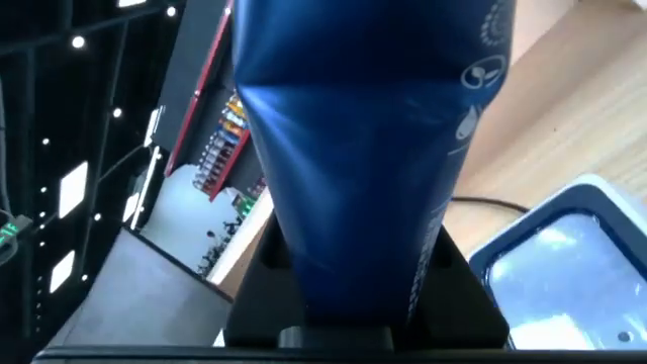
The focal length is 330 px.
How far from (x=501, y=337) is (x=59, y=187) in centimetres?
383.8

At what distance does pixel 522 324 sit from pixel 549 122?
0.231 meters

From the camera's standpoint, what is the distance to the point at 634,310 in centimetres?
13.5

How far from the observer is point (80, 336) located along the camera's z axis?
0.726 metres

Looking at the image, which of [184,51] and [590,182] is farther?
[184,51]

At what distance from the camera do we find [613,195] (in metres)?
0.161

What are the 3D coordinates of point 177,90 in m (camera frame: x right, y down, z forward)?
(-0.949, -0.584, 2.160)

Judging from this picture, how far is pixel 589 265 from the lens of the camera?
6.18 inches

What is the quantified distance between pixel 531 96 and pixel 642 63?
10.3 centimetres

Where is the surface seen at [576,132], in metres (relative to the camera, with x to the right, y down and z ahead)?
(0.223, -0.040, 0.285)

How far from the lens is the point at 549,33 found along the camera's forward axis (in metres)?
0.391

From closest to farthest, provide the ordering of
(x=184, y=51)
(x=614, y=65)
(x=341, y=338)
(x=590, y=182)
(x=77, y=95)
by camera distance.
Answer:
(x=341, y=338) < (x=590, y=182) < (x=614, y=65) < (x=184, y=51) < (x=77, y=95)

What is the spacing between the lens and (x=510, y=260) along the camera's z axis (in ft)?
0.641

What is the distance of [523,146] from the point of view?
336 millimetres

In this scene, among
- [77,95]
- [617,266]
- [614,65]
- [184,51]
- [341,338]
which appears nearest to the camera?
[341,338]

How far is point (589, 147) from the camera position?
0.267m

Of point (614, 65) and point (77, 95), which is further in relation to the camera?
point (77, 95)

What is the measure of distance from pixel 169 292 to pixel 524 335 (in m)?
0.663

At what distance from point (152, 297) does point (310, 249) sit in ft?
2.424

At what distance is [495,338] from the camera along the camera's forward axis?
0.064 meters

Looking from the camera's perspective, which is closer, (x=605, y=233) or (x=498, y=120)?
(x=605, y=233)

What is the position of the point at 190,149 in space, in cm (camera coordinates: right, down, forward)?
(-88.1, -20.3, 220.8)
